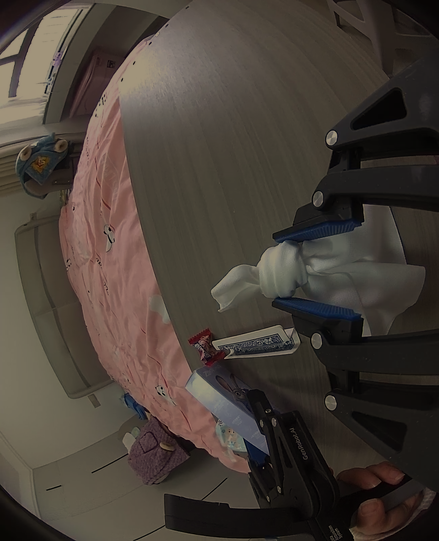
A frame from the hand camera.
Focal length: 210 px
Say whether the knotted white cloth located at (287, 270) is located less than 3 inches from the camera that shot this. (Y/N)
N
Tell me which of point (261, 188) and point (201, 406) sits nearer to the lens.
point (261, 188)
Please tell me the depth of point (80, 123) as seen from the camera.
51.2 inches
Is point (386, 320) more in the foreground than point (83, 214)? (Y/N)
Y
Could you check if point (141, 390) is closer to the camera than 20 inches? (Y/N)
N
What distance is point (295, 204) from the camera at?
5.1 inches
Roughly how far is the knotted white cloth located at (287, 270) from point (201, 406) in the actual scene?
21.2 inches
